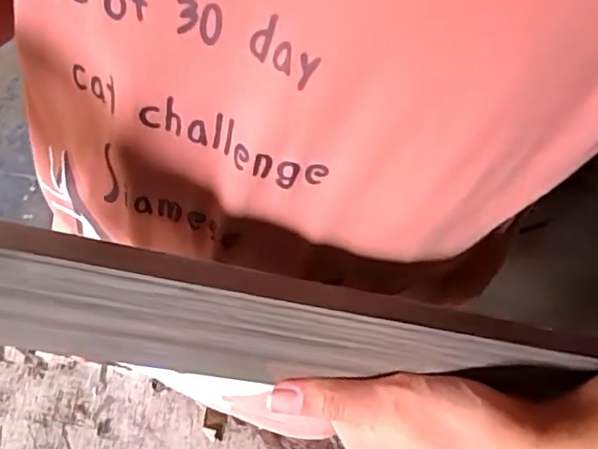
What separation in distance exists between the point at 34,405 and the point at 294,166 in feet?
1.404

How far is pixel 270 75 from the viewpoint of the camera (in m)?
0.217

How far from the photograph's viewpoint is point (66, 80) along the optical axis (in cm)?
27.1

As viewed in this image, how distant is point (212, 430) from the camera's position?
0.545 metres

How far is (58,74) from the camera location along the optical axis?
274 mm

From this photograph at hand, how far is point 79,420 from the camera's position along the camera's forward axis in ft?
1.756

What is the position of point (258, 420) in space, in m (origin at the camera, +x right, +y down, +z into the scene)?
(-0.036, 0.172, 0.526)

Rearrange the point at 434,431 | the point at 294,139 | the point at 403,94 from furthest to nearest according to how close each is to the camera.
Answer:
the point at 434,431 > the point at 294,139 > the point at 403,94

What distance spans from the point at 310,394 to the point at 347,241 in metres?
0.080

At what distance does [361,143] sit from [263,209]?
5.8 cm

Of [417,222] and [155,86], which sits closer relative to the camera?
[155,86]

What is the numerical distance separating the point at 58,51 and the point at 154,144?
2.41 inches

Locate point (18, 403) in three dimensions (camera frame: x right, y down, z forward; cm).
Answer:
(-26.4, 17.0, 53.4)

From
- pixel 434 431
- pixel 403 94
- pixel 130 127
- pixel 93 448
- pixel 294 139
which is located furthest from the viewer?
pixel 93 448

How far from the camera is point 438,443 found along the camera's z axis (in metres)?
0.284

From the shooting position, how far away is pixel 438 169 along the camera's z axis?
0.239 metres

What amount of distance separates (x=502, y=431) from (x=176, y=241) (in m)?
0.175

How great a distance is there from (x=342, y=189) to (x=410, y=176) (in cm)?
2.7

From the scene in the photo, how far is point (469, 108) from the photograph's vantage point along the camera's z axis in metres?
0.214

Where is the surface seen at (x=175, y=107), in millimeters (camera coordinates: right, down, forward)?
(-52, -49, 246)

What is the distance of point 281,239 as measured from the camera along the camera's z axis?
28.4cm

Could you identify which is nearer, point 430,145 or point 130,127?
point 430,145

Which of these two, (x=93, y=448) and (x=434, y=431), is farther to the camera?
(x=93, y=448)
